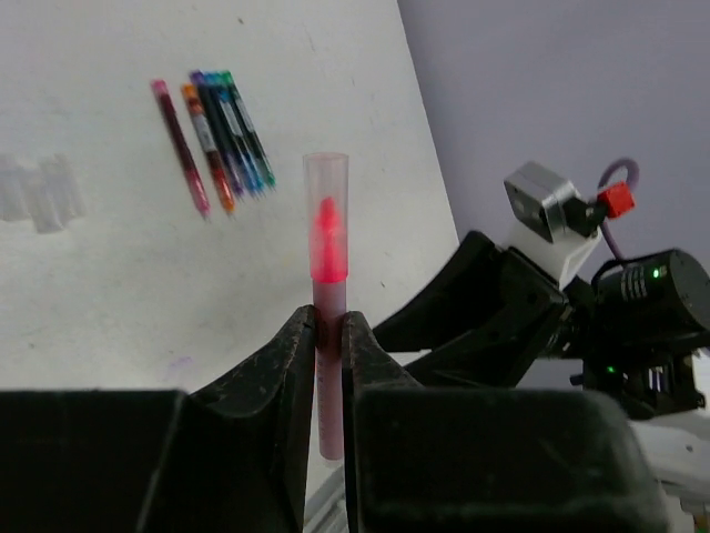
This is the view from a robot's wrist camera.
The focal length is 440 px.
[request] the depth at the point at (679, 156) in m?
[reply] 0.62 m.
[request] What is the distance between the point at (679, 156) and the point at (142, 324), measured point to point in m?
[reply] 0.73 m.
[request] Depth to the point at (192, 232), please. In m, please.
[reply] 0.37 m.
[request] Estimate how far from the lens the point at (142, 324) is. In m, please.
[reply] 0.33 m.
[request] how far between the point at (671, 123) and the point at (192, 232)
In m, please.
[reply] 0.67 m.
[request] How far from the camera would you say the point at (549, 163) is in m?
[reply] 0.72 m.
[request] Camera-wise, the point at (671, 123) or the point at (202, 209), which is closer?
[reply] The point at (202, 209).
